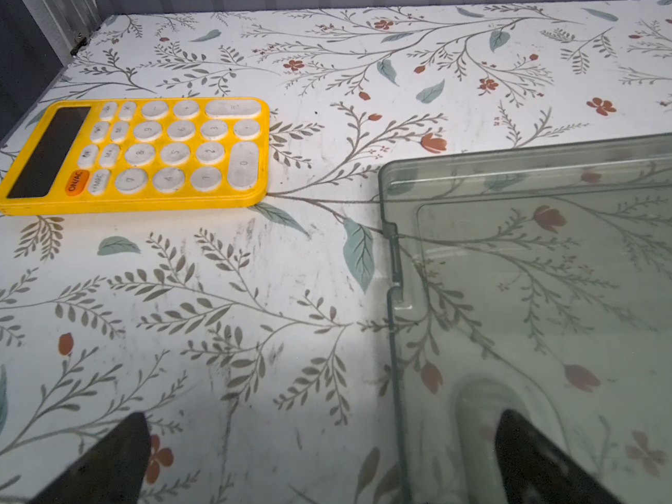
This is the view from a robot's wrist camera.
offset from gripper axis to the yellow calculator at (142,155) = left by 99 millimetres / up by 36 millimetres
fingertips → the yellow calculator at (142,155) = 171 millimetres
